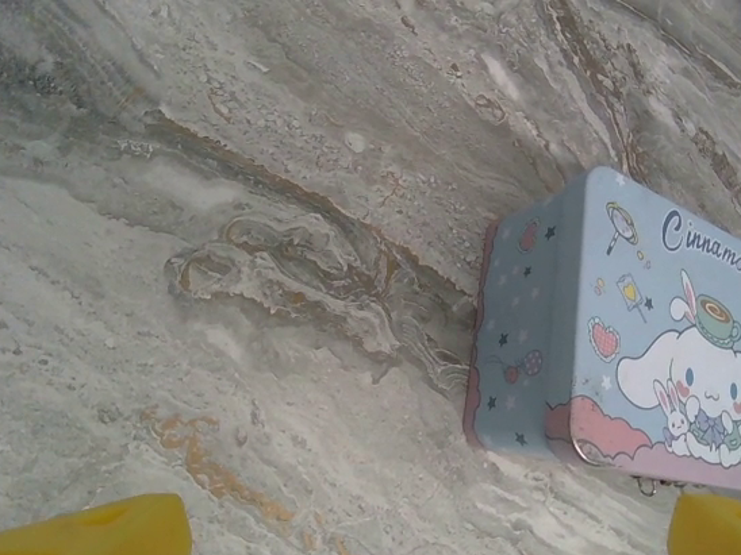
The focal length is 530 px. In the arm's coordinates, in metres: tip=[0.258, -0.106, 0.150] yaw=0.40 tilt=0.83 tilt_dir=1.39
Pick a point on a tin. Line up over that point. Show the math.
Tin: at (657, 339)
Spot straight below the gripper: (247, 479)
Error right in the image ~ 0.155 m
Error up in the image ~ 0.058 m
Image right, in the arm's axes = (cos(yaw), sin(yaw)) = (cos(0.40), sin(0.40)) = (0.921, 0.389)
Image up, in the arm's axes = (-sin(yaw), cos(yaw)) = (-0.389, 0.921)
Move = error right * image right + error up * image up = 0.155 * (0.921, 0.389) + 0.058 * (-0.389, 0.921) = (0.120, 0.114) m
Goal = tip + move = (0.258, -0.106) + (0.120, 0.114) = (0.378, 0.008) m
Length of the move = sqrt(0.120**2 + 0.114**2) = 0.166 m
Lined up already (within 0.02 m)? 0.166 >= 0.02, so no
